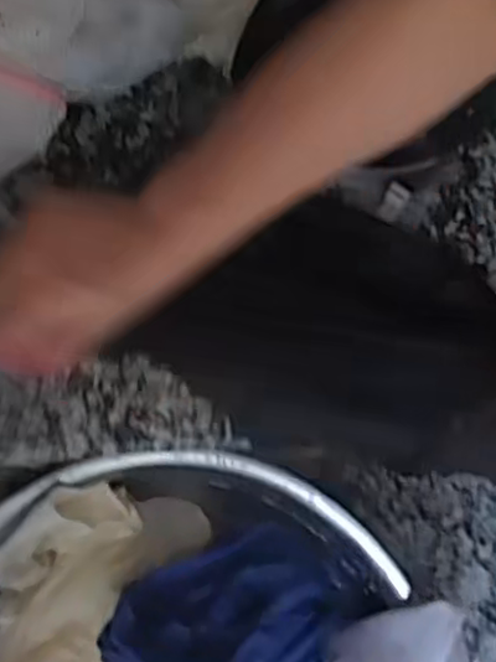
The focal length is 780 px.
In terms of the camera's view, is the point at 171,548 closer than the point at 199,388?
No

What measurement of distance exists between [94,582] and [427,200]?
33.9 cm

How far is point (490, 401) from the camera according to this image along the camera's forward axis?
444 millimetres

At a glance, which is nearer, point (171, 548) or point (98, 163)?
point (98, 163)

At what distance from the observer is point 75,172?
490 mm

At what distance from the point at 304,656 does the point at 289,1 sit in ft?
1.35

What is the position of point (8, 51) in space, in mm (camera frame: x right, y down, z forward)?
(-143, -165, 443)

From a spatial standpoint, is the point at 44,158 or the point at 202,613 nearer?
the point at 44,158

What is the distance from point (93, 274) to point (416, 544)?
36.1 cm

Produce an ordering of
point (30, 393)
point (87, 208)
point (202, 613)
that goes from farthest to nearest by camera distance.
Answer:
point (202, 613)
point (30, 393)
point (87, 208)

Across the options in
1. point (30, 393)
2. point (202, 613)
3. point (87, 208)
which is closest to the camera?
point (87, 208)

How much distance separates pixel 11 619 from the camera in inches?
22.13

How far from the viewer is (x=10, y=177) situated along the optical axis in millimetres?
484

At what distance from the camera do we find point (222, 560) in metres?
0.56

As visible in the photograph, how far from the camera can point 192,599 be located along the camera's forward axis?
0.54 metres

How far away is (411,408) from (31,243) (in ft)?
0.74

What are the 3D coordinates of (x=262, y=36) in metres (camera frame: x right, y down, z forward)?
(0.008, -0.170, 0.434)

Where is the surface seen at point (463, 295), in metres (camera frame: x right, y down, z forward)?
(0.130, -0.023, 0.479)

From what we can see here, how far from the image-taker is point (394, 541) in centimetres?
63.8

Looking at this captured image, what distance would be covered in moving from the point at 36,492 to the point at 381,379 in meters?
0.24

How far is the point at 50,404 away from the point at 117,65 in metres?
0.21

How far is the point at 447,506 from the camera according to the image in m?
0.65

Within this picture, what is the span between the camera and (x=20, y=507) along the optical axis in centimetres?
52.9
